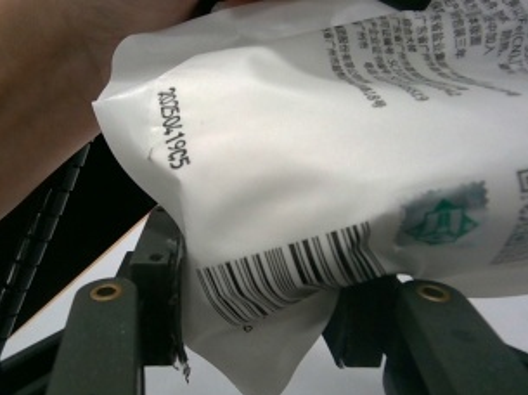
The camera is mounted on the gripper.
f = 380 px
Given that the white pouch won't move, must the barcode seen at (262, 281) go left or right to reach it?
right

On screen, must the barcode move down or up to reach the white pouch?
up

